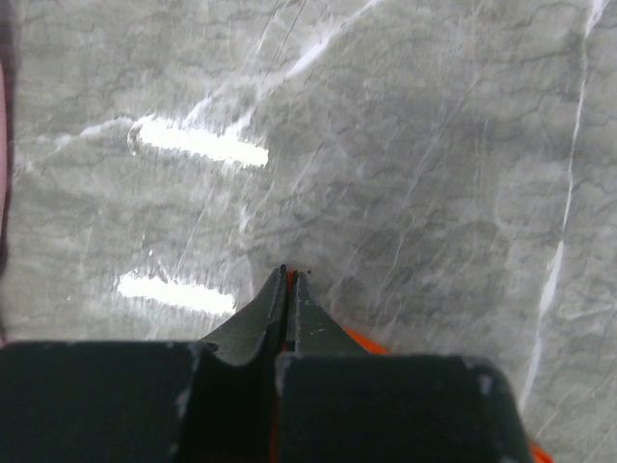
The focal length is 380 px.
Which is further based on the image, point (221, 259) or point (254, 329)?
point (221, 259)

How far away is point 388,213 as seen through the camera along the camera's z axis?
0.493 feet

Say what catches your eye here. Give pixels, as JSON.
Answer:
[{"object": "orange cloth", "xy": [364, 340]}]

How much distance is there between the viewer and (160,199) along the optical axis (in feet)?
0.49

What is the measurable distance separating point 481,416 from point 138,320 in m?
0.15

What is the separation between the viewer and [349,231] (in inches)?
5.97

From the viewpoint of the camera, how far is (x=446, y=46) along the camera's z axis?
5.46 inches

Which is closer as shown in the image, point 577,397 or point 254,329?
point 254,329

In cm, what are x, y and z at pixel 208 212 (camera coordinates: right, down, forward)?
(-3.9, -0.8, 14.9)

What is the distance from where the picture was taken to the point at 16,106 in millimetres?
141

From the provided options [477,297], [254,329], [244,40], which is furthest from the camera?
[477,297]

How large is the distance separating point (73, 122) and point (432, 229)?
0.14m

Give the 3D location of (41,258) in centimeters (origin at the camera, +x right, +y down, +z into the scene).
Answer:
(-10.8, 1.0, 15.2)

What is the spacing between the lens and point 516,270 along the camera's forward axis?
0.16 meters

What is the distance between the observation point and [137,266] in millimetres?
153

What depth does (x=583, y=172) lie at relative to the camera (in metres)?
0.15

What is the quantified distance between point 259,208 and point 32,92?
0.10 metres

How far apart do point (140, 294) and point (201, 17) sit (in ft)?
0.36
